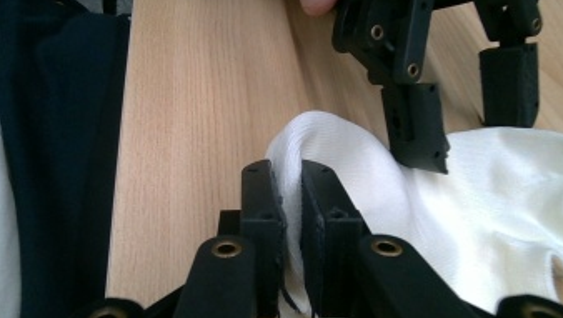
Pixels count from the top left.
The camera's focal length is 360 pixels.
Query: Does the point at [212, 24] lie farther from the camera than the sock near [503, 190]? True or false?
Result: True.
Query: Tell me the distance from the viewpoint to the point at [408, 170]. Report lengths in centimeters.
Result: 16.4cm.
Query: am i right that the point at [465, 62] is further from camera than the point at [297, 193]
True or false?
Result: True.
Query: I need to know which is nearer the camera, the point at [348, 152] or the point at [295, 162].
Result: The point at [295, 162].
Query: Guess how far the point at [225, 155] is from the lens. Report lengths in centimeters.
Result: 15.7cm.
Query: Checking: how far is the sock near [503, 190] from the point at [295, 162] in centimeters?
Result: 11.7cm.
